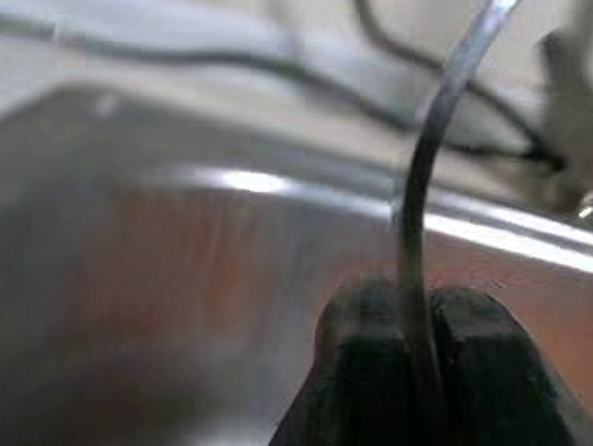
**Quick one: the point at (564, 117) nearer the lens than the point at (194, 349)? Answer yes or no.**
yes

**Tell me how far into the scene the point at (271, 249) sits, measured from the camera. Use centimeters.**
32.4

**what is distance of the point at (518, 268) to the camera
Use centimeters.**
31.2

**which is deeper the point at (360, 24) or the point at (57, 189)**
point at (360, 24)

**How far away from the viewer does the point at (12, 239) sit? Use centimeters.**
26.6

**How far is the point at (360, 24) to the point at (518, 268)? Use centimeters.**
16.6

